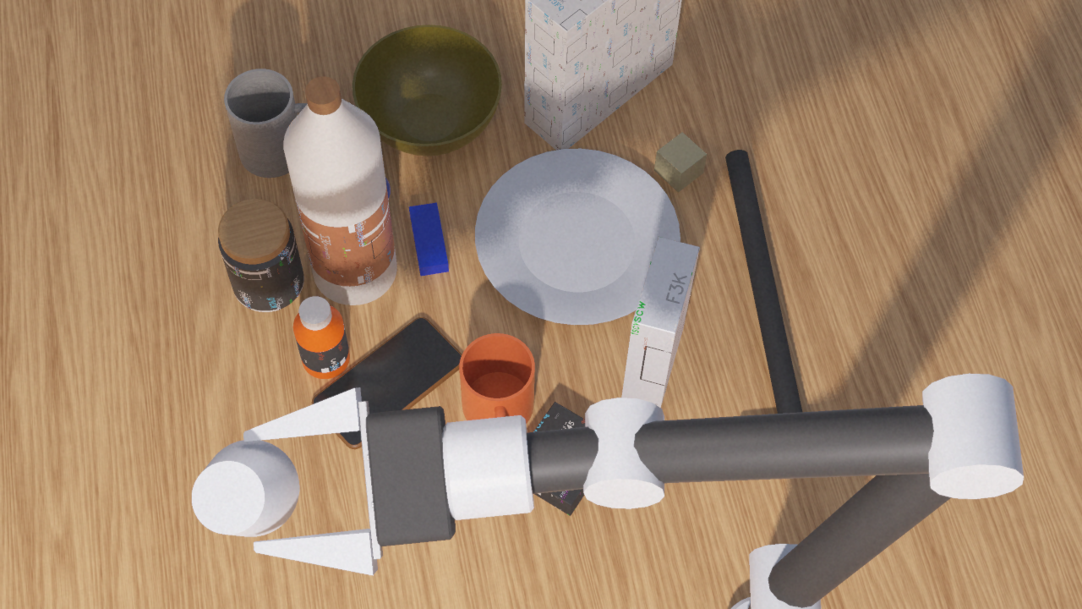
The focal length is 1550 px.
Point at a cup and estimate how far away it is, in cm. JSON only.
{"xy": [246, 490], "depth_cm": 109.9}
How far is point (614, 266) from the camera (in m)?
1.626
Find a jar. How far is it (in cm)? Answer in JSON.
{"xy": [260, 255], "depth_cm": 150.2}
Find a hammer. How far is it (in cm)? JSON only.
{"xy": [763, 283], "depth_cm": 159.4}
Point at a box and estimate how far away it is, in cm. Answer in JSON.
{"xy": [659, 320], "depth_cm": 141.1}
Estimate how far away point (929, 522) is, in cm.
150.0
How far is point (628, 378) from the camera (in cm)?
151.0
